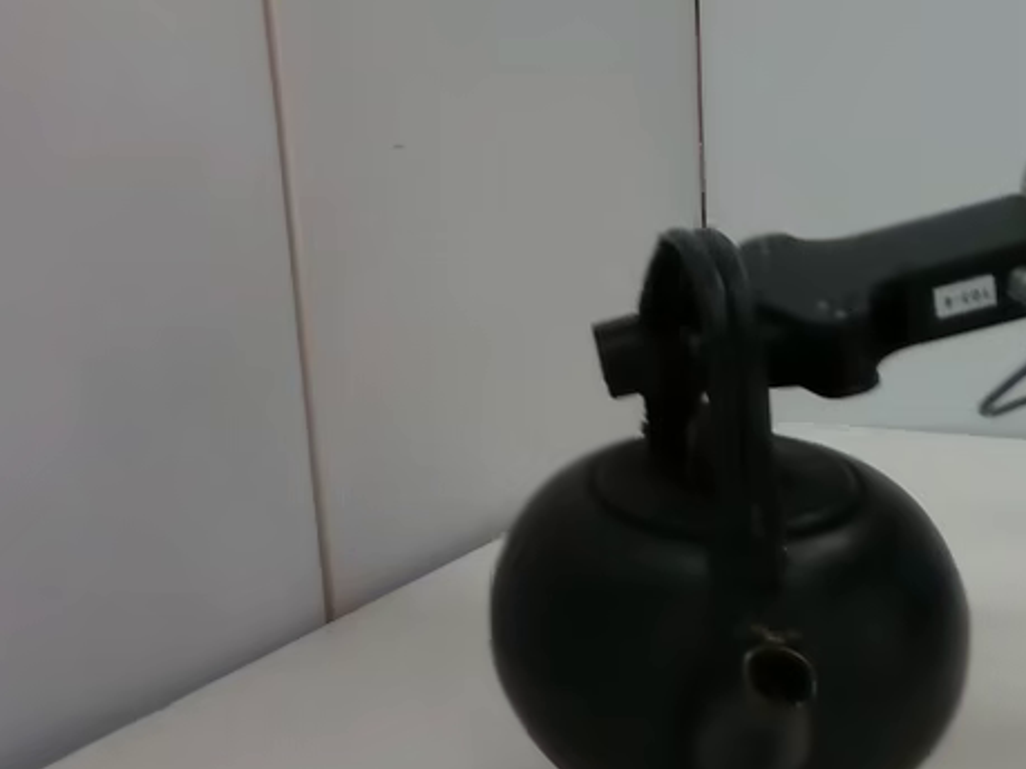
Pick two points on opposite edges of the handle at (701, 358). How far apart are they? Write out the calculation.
Actual size ~ 8.9 cm
Edge pixels: (688, 232), (725, 581)
Size in the image = sqrt((725 - 688)**2 + (581 - 232)**2) = 351 px
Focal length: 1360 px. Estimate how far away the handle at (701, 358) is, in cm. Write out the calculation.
Distance from the camera = focal length * actual size / size in the image = 1360 * 8.9 / 351 = 34.5 cm
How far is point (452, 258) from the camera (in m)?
0.691
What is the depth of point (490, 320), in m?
0.721
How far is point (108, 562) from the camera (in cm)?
53.1
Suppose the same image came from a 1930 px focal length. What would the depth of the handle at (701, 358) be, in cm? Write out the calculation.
Distance from the camera = focal length * actual size / size in the image = 1930 * 8.9 / 351 = 48.9 cm
